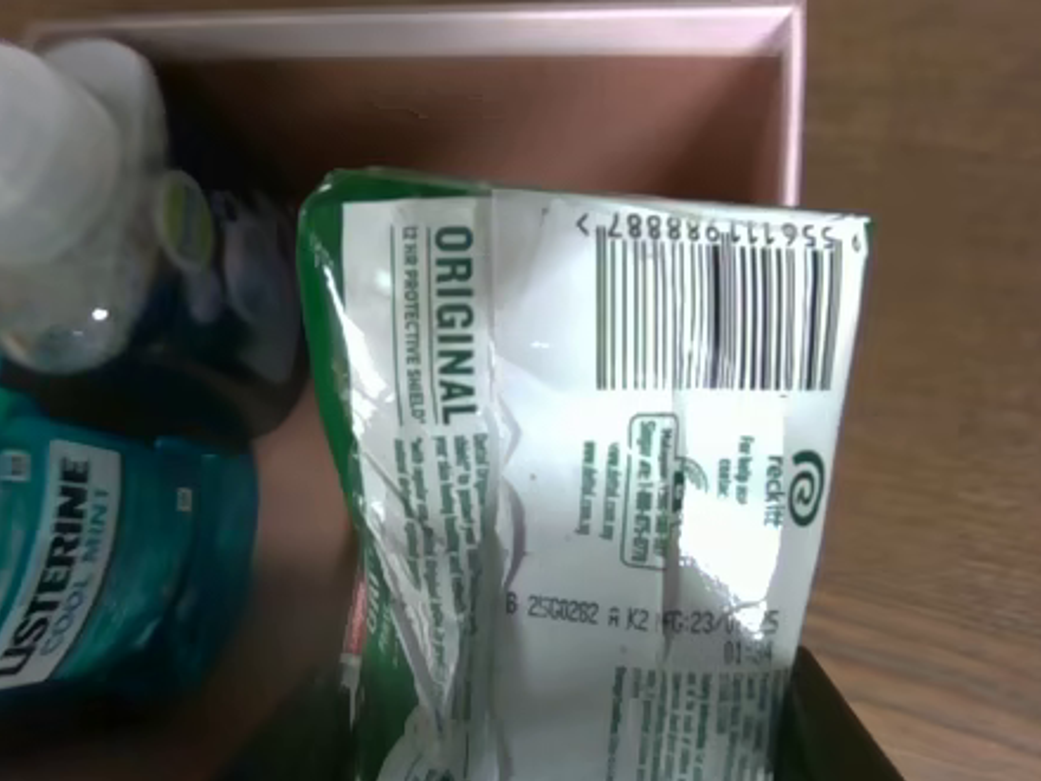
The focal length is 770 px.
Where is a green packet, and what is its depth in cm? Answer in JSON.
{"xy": [580, 346], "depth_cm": 7.2}
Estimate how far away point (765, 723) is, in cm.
7.4
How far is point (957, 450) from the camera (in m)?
0.225
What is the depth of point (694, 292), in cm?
7.2
